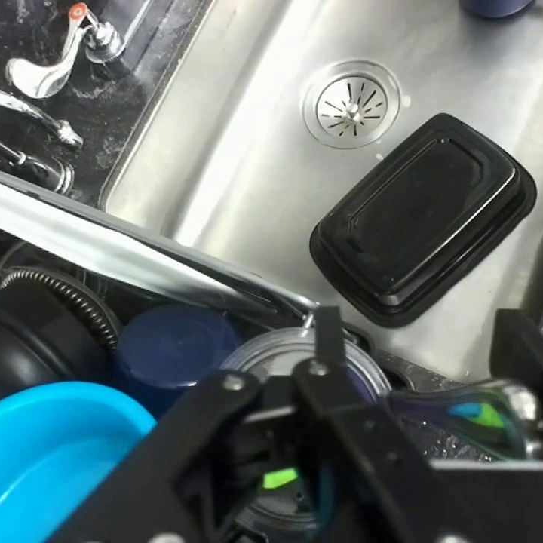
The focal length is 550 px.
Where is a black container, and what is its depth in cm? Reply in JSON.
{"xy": [427, 219], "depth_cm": 56.6}
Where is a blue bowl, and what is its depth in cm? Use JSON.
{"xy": [36, 461], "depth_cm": 24.6}
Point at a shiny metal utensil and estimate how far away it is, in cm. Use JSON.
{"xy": [518, 410], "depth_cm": 14.0}
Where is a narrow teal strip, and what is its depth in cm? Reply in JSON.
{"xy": [326, 486], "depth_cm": 10.6}
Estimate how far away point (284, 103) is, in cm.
69.0
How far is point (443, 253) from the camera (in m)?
0.556
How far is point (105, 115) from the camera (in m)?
0.543
